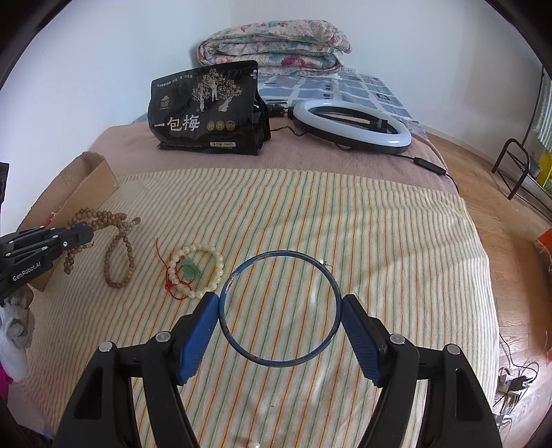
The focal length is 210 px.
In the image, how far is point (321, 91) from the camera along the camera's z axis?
61.4cm

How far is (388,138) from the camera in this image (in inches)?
11.67

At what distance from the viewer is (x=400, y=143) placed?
0.994 ft

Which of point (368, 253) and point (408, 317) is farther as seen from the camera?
point (368, 253)

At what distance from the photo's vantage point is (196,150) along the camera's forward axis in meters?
0.335

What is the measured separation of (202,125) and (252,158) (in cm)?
10.6

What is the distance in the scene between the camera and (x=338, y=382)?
5.34 inches

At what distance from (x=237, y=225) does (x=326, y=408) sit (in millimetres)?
197

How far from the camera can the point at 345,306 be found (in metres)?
0.105

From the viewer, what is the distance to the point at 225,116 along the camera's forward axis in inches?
11.07

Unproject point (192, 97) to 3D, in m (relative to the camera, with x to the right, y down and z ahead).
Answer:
(-0.144, -0.240, 0.280)

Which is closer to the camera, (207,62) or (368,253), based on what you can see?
(368,253)

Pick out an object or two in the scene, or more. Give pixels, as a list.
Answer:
- ring light (352, 128)
- thin blue bangle (242, 350)

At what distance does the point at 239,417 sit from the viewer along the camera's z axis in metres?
0.120

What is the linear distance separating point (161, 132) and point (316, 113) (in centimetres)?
32.4

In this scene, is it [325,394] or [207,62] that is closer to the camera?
[325,394]

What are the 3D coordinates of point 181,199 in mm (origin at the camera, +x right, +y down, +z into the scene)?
(-127, -53, 259)

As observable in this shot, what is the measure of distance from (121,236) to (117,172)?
0.215 metres
